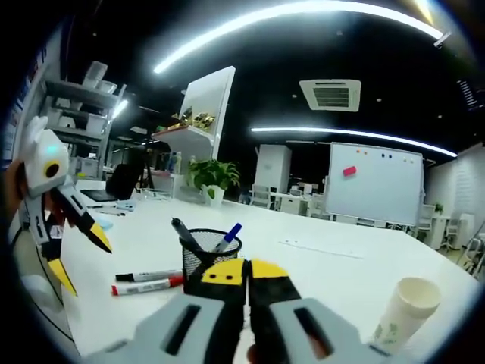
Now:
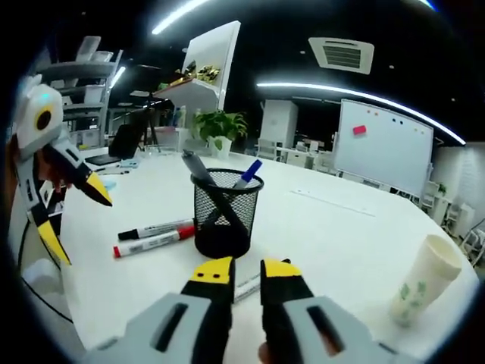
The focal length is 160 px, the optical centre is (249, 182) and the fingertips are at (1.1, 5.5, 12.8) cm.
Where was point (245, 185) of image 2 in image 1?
[226, 246]
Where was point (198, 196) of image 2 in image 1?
[185, 252]
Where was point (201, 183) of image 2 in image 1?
[187, 245]
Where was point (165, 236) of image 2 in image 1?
[157, 282]
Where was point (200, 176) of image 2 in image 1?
[186, 239]
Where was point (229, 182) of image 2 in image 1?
[214, 242]
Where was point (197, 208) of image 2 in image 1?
[185, 261]
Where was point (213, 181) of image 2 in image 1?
[198, 245]
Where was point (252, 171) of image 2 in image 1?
[234, 233]
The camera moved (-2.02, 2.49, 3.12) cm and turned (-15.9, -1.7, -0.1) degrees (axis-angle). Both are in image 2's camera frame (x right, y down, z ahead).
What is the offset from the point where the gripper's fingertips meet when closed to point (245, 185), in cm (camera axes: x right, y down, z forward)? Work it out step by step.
Match in image 1: (226, 246)
Lens distortion: too large to triangulate
Depth by eye ≈ 21.0 cm
Right of the camera = (x - centre x) × depth / focal length = (245 - 249) × 21.0 / 160 = -0.5 cm
Down from the camera = (y - centre y) × depth / focal length = (185 - 182) × 21.0 / 160 = 0.4 cm
Offset = (right, down, depth) - fingertips = (-0.5, 0.4, 21.0) - (1.1, 5.5, 12.8) = (-1.6, -5.1, 8.2) cm
Between the fingers? no
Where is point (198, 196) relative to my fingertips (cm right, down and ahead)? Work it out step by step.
Match in image 1: (185, 252)
Lens distortion: too large to triangulate
Depth by eye ≈ 16.9 cm
Right of the camera ≈ -5.6 cm
Down from the camera ≈ 1.6 cm
Offset = (right, down, depth) - fingertips = (-5.6, 1.6, 16.9) - (1.1, 5.5, 12.8) = (-6.7, -3.9, 4.1) cm
Between the fingers? no
